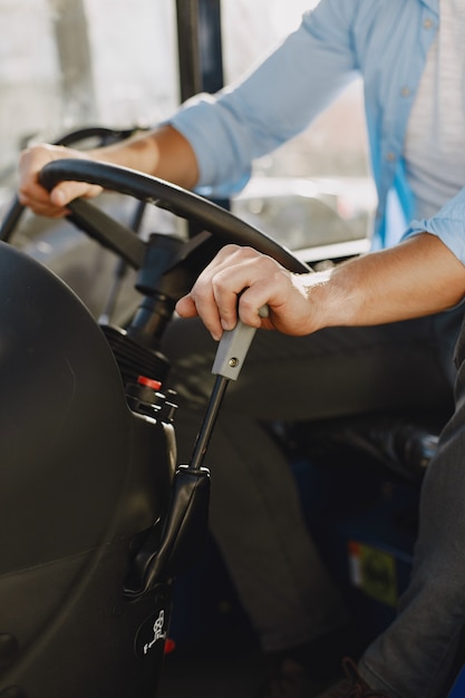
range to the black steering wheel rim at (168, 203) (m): 1.5
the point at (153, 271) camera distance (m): 1.6
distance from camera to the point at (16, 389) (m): 1.3
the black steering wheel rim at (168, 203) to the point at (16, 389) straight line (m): 0.3
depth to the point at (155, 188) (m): 1.5
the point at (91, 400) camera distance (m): 1.3
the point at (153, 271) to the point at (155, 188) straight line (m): 0.2
